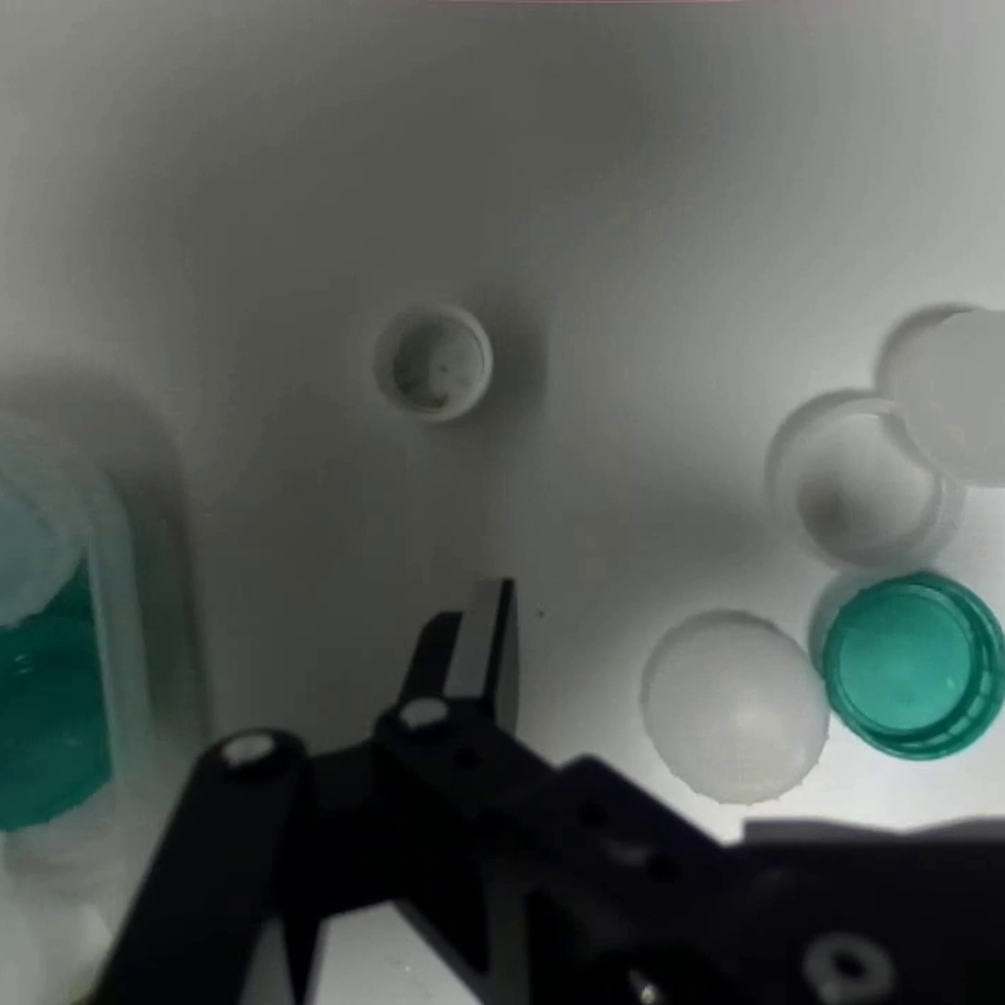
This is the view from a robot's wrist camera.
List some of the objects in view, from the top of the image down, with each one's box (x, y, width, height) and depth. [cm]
white plastic bottle cap: [374, 306, 120, 116]; 22.3 cm
white plastic bottle cap: [766, 394, 199, 178]; 22.3 cm
white plastic bottle cap: [641, 611, 188, 193]; 21.7 cm

